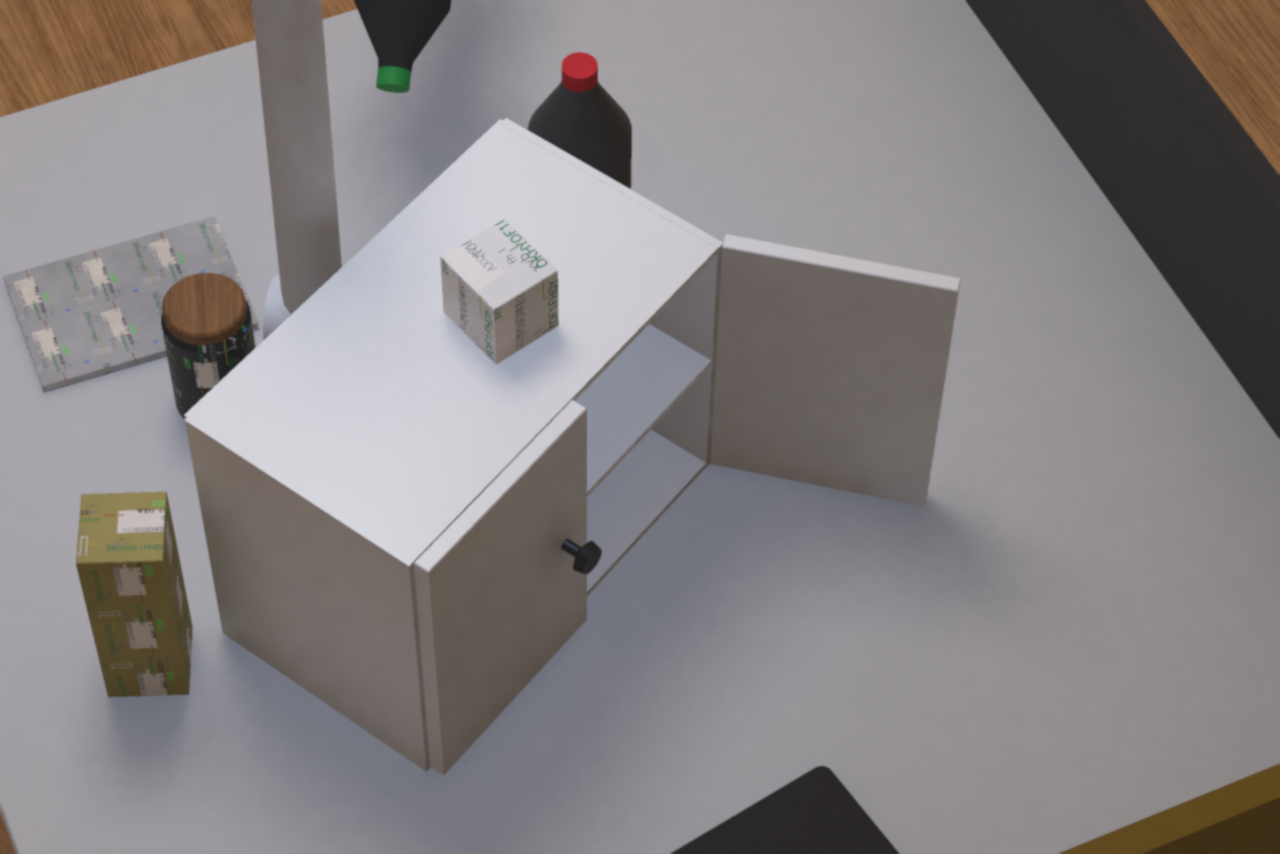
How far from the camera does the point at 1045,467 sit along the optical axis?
2601 millimetres

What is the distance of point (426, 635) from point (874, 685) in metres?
0.419

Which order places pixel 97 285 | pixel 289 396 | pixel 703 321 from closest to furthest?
pixel 289 396 → pixel 703 321 → pixel 97 285

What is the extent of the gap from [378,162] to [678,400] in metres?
0.438

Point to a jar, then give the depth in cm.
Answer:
(204, 334), 250.6 cm

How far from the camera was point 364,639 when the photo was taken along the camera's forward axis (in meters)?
2.313

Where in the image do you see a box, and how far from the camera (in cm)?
(500,291), 224.5 cm

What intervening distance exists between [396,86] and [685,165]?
0.300 m

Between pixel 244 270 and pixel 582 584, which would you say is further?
pixel 244 270

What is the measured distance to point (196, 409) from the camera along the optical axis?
225.9 centimetres

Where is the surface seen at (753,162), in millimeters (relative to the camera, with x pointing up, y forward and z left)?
(248, 2810, -106)

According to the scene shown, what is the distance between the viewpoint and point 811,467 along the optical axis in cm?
256.5

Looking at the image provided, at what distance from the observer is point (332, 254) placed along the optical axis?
2397mm

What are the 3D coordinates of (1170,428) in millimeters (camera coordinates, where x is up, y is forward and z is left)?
(-1, 2629, -466)

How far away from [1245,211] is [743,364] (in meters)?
0.454

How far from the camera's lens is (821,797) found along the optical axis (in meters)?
2.387

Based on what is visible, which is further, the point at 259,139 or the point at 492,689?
the point at 259,139

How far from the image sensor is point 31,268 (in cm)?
270.8

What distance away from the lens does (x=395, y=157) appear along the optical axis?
2.808 metres
